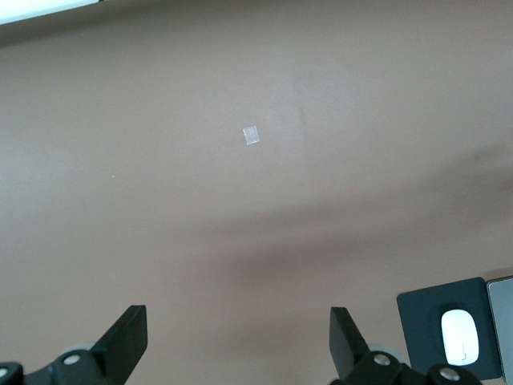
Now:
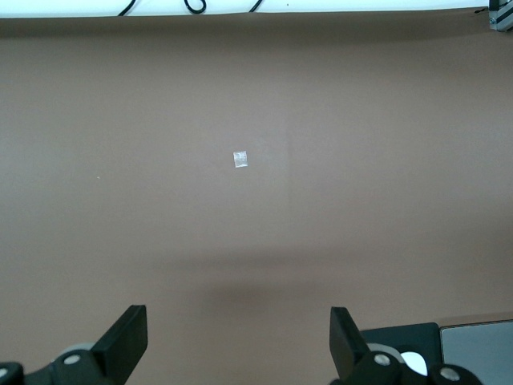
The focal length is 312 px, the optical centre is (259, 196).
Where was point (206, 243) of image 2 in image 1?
[229, 226]
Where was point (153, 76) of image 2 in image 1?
[147, 62]
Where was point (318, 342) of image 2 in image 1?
[356, 309]
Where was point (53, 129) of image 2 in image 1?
[61, 134]
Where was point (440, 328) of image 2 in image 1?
[486, 282]
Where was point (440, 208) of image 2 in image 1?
[476, 155]
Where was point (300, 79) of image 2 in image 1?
[303, 36]
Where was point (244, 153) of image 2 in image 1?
[254, 128]
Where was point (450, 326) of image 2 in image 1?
[497, 279]
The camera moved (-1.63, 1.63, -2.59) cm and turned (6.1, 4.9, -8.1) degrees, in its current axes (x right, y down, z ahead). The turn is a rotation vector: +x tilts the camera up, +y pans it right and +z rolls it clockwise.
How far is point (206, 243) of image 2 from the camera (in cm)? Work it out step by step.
Match in image 1: (229, 226)
Lens distortion: small
Corrected for the turn = (229, 226) rotated by (-6.1, -4.9, 8.1) degrees = (195, 254)
Parallax in x = 195 - 206 = -11 px
Pixels from centre = 195 - 259 = -64 px
Depth = (focal length × move right - pixels from centre × move ahead) / parallax = (312 × (-1.63) - (-64) × (-2.59)) / (-11) = (-508.56 - 165.76) / (-11) = -674.32 / (-11) = 61.3 cm
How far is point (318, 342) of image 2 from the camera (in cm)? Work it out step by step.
Match in image 1: (356, 309)
Lens distortion: small
Corrected for the turn = (356, 309) rotated by (-6.1, -4.9, 8.1) degrees = (312, 357)
Parallax in y = 357 - 342 = 15 px
Pixels from centre = 357 - 196 = 161 px
Depth = (focal length × move down - pixels from centre × move ahead) / parallax = (312 × 1.63 - 161 × (-2.59)) / 15 = (508.56 - (-416.99)) / 15 = 925.55 / 15 = 61.7 cm
